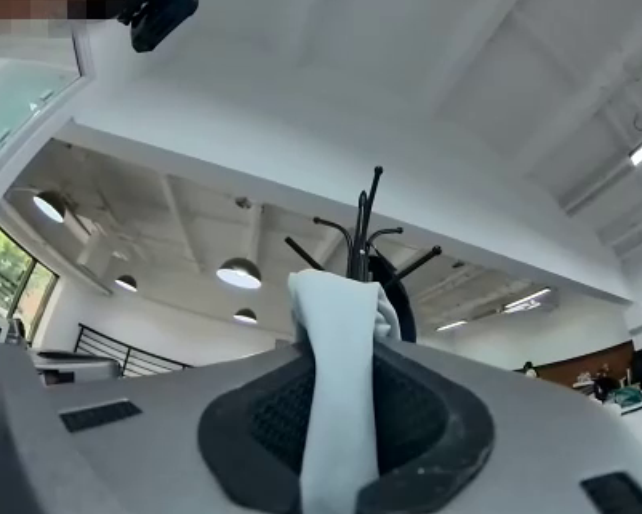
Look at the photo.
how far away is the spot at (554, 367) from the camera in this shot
387.9 cm
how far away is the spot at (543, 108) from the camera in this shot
166.2 cm
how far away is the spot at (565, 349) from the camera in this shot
369.0 cm
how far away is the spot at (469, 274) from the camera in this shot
446.7 cm
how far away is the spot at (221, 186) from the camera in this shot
134.9 cm
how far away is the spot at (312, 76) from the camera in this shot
189.6 cm
